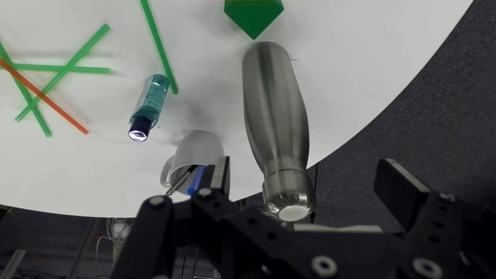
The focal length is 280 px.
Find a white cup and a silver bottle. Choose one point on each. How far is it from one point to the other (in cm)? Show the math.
White cup: pixel (201, 149), depth ≈ 49.1 cm
Silver bottle: pixel (275, 112), depth ≈ 27.0 cm
Difference in the image plane ≈ 11.6 cm
Depth difference = 49.1 − 27.0 = 22.1 cm
Distance = √(difference in the image plane² + depth difference²) = √(11.6² + 22.1²) = 25.0 cm
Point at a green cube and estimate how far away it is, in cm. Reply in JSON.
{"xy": [254, 16], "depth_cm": 34.7}
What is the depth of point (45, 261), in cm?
307.5
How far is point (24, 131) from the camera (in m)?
0.522
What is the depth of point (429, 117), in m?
1.525
